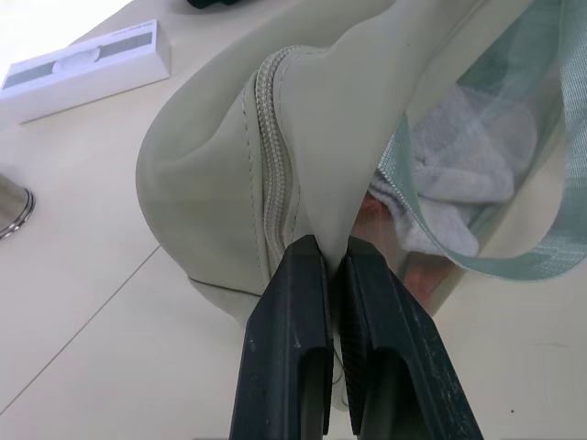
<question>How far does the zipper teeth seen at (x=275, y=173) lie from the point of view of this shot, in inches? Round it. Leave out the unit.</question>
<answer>4</answer>
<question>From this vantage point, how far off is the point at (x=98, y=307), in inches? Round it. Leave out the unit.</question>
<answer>10</answer>
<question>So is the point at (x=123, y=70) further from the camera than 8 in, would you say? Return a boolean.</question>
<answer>true</answer>
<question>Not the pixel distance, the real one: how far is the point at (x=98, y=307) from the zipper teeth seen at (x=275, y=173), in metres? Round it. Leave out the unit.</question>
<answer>0.21</answer>
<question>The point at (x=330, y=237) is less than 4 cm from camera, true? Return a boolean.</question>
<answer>false</answer>
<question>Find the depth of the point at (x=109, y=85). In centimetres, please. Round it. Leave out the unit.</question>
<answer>39</answer>
